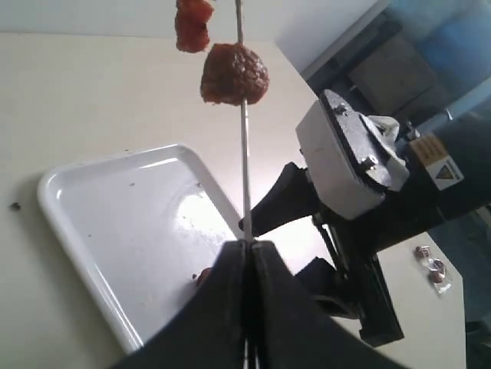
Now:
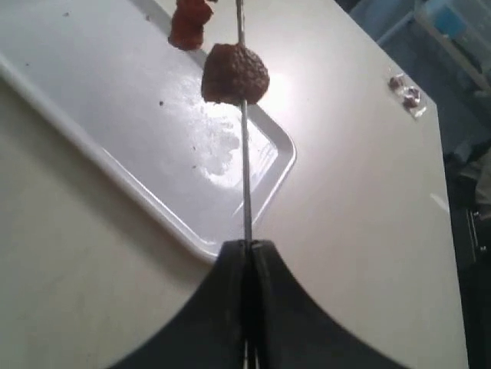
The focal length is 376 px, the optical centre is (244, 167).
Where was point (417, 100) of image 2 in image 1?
[442, 275]
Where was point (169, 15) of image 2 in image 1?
[217, 184]
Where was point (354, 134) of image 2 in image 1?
hidden
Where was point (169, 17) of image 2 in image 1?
[216, 186]
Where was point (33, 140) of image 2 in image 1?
[74, 315]
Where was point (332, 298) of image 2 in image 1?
out of view
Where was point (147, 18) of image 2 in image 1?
[198, 186]
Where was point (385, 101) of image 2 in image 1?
[409, 271]
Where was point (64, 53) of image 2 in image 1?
[121, 223]
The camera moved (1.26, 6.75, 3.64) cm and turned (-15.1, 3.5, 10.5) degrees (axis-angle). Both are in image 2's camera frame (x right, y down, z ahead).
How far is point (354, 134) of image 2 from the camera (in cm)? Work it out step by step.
In image 1: hidden, so can't triangulate
Estimated depth: about 52.1 cm
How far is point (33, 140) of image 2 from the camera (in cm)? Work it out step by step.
In image 1: (74, 315)
Lens distortion: small
Corrected for the turn = (74, 315) rotated by (15.1, -3.5, -10.5) degrees = (80, 240)
Shift in y = 240 - 140 = 100 px
Pixels from centre = 240 - 167 = 73 px
Depth = (focal length * move down - pixels from centre * move ahead) / shift = (376 * 6.75 - 73 * 3.64) / 100 = (2538 - 265.72) / 100 = 2272.28 / 100 = 22.7 cm
